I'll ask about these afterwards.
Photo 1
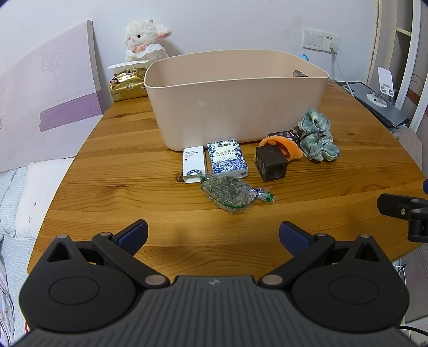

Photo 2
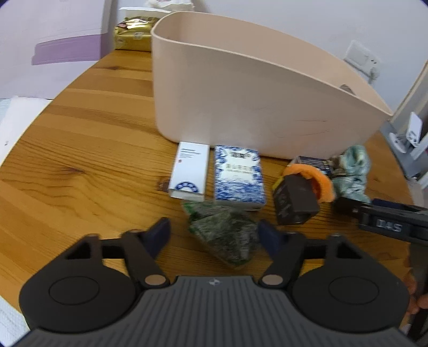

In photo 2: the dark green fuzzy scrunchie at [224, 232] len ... 2.5 inches
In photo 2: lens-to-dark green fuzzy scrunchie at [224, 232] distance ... 5.6 inches
